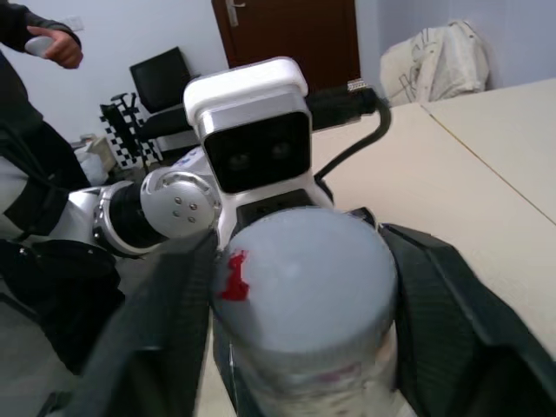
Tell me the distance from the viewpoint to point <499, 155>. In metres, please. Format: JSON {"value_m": 0.463}
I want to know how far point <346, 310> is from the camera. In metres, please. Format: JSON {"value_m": 0.074}
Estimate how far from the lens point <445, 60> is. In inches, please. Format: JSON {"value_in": 42.0}
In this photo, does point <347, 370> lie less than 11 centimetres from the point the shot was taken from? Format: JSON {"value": true}
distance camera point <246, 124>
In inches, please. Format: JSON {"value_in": 4.7}
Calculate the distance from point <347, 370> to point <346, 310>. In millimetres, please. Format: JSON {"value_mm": 13}
